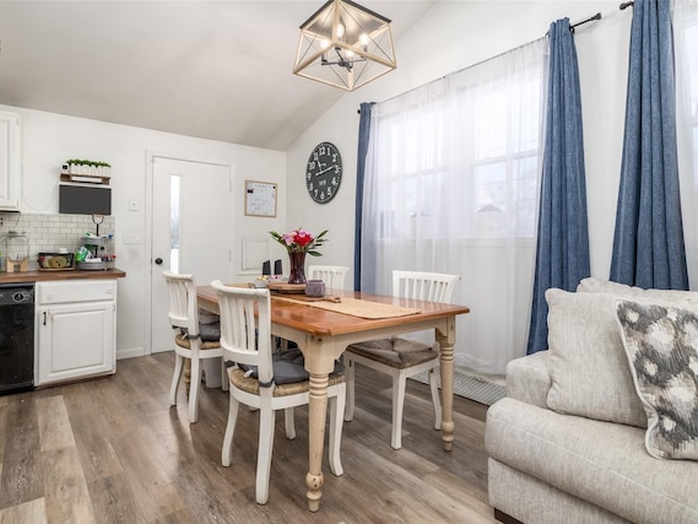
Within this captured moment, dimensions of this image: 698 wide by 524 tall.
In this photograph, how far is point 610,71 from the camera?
7.59 feet

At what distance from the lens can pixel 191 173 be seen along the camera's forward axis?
4282 millimetres

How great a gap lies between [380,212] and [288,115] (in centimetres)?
161

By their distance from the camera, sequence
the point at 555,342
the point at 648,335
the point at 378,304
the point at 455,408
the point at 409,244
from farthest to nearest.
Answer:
the point at 409,244
the point at 455,408
the point at 378,304
the point at 555,342
the point at 648,335

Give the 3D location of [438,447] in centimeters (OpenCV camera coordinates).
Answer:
(48, 99, 214)

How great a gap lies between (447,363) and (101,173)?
3490 millimetres

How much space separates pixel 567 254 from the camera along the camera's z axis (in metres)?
2.39

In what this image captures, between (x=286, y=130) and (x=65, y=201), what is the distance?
2.30 metres

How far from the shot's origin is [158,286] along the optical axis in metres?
4.08

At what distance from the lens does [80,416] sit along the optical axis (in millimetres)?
2506

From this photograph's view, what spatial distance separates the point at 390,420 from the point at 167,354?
2635mm

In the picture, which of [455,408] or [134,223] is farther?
[134,223]

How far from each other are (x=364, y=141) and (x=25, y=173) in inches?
117

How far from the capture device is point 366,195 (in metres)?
3.78

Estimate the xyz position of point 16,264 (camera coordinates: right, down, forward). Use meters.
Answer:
(-2.75, 0.02, 3.28)

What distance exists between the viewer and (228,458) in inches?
76.0

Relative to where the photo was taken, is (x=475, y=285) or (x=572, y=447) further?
(x=475, y=285)

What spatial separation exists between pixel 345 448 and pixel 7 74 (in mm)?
3681

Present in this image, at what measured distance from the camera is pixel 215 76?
3.53 meters

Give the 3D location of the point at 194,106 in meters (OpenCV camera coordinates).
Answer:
(-1.49, -1.50, 3.82)

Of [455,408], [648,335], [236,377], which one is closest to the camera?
[648,335]

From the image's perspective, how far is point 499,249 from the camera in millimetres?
2856

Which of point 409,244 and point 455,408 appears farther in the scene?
point 409,244
